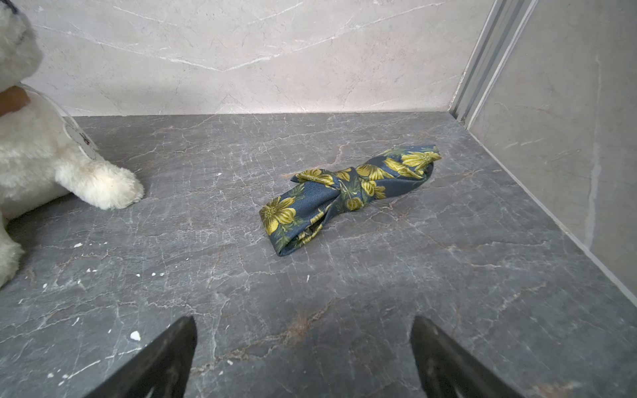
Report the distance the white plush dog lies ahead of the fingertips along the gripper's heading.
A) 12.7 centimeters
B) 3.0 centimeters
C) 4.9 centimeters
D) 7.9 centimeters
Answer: A
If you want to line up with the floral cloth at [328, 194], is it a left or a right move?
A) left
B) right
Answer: B
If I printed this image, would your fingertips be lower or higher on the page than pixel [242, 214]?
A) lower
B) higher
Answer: A
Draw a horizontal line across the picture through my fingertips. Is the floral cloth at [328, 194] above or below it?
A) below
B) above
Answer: B
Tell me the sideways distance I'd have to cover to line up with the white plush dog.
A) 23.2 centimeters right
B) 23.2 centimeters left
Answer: B
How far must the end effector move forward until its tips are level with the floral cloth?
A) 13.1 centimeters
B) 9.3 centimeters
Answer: A
